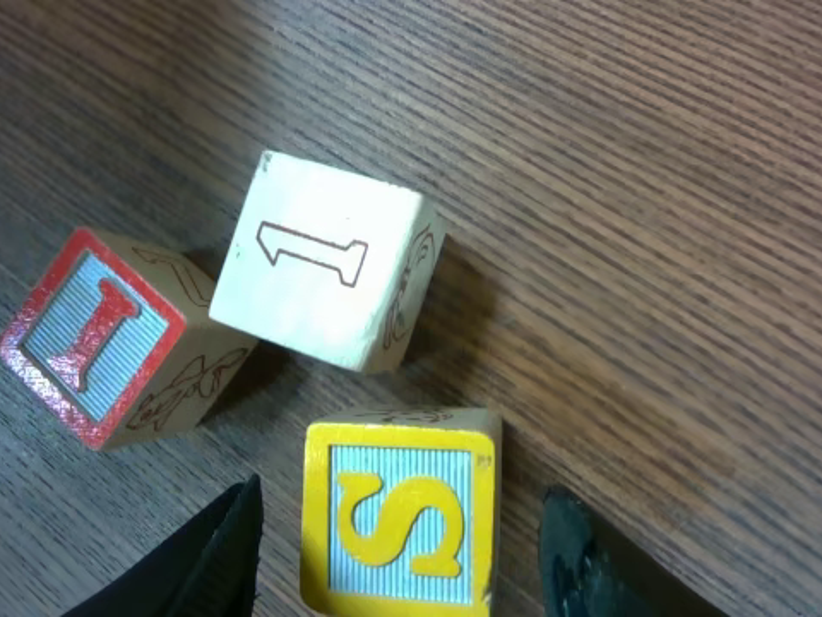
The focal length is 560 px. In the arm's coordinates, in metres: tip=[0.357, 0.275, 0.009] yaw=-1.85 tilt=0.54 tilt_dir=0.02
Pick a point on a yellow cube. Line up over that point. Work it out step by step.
Yellow cube: pixel (403, 463)
Going straight down, the gripper lands at: (399, 511)
Gap right in the picture ≈ 0.002 m
Gap up in the picture ≈ 0.010 m
Picture right, in the arm's axes = (cos(yaw), sin(yaw)) = (cos(-1.85), sin(-1.85)) = (-0.276, -0.961)
Picture up, in the arm's axes = (-sin(yaw), cos(yaw)) = (0.961, -0.276)
Move = gap right * picture right + gap up * picture up = 0.002 * (-0.276, -0.961) + 0.010 * (0.961, -0.276) = (0.009, -0.005) m
Target = tip + move = (0.357, 0.275) + (0.009, -0.005) = (0.366, 0.270) m
Length of the move = sqrt(0.009^2 + (-0.005)^2) = 0.010 m
Lined up before moving (within 0.02 m)? 0.010 < 0.02, so yes
